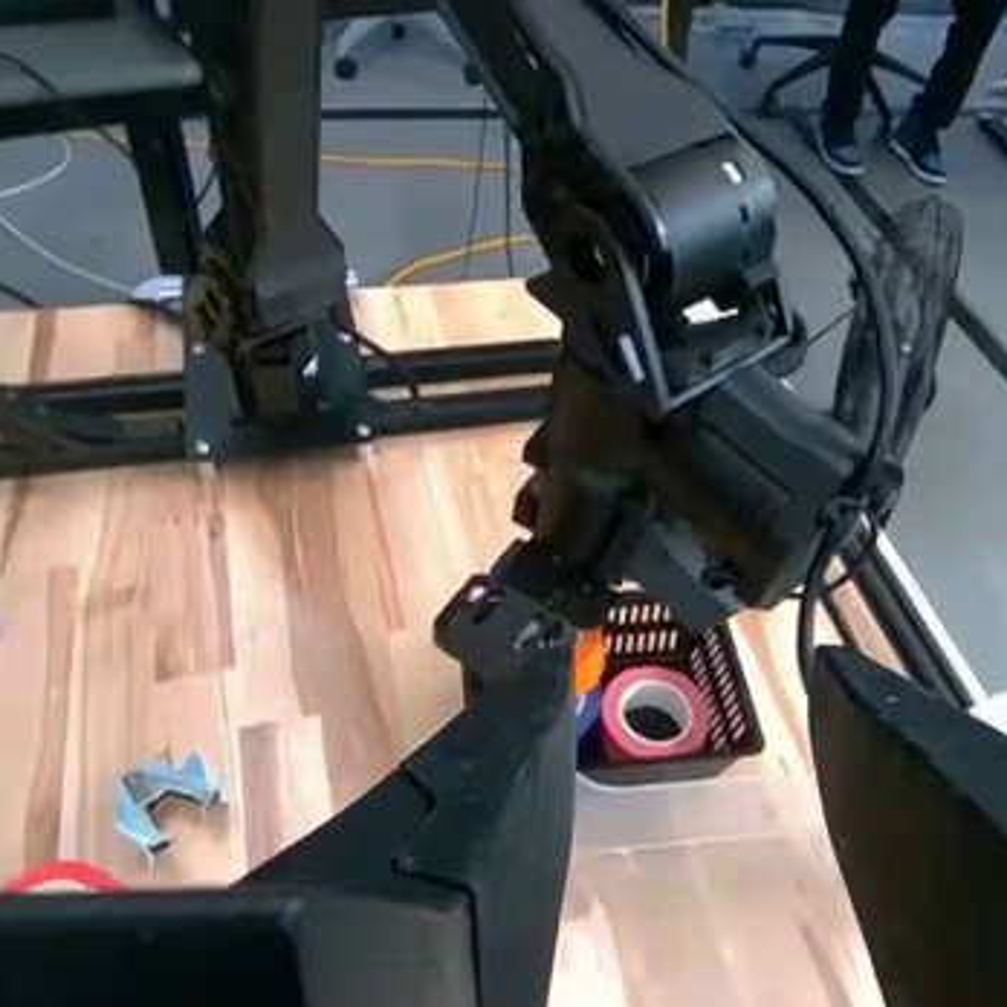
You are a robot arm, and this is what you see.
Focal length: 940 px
As the crow flies, the basket located at [646, 640] to the roll located at [652, 710] is 48 millimetres.
The breadth of the roll located at [652, 710] is about 61 millimetres.
